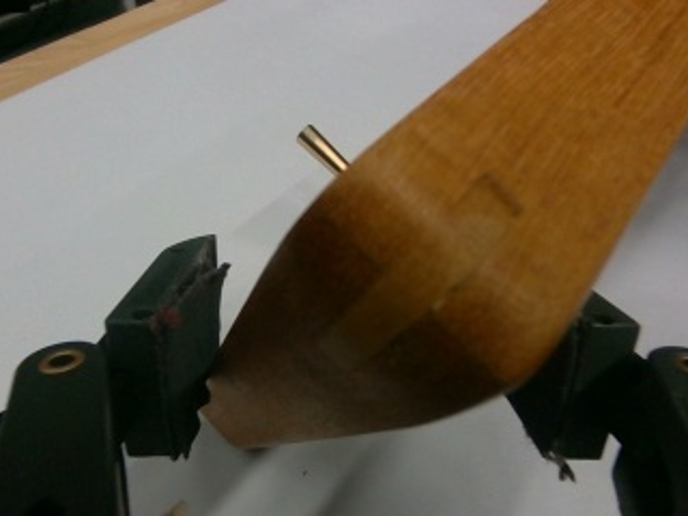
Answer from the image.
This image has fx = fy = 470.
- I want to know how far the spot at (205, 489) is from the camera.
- Approximately 4.9 inches
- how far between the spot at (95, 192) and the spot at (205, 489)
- Approximately 5.5 inches
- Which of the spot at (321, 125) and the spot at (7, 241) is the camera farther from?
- The spot at (321, 125)
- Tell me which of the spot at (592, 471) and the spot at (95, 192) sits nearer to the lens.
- The spot at (592, 471)
